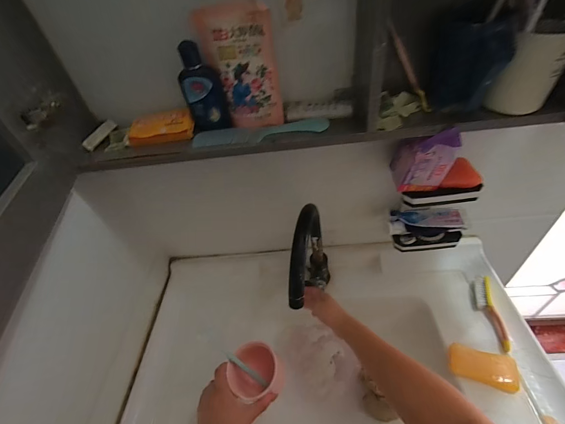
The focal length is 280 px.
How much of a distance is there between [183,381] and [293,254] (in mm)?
418

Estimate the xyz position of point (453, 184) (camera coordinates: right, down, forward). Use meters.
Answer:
(0.311, -0.049, 0.501)

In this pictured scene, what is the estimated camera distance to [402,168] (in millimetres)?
466

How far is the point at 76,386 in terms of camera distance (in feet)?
1.480

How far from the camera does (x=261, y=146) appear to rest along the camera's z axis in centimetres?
40.3

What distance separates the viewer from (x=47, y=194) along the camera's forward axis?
0.356 meters

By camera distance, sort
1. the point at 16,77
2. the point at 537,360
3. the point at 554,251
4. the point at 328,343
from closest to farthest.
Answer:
the point at 16,77 < the point at 537,360 < the point at 328,343 < the point at 554,251

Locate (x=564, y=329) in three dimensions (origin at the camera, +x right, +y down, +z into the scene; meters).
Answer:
(1.338, 0.556, 1.307)

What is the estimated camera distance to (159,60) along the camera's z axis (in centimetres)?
49.3

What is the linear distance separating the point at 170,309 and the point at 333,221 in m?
0.454

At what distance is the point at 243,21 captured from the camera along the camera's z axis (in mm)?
359

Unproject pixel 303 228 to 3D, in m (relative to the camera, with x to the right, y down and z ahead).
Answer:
(0.030, 0.024, 0.407)

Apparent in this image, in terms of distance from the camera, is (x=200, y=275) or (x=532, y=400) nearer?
(x=532, y=400)

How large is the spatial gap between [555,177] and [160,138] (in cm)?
78.8

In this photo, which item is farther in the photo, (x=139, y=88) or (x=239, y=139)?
(x=139, y=88)

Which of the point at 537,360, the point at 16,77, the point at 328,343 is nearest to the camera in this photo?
the point at 16,77

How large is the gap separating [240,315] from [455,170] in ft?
1.844

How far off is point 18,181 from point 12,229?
0.219 ft

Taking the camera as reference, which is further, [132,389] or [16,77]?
[132,389]

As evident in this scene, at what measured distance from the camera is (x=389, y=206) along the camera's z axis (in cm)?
59.9

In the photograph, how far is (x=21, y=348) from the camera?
1.191 ft

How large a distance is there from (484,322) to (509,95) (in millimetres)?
469

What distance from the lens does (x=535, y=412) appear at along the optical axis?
0.473 m
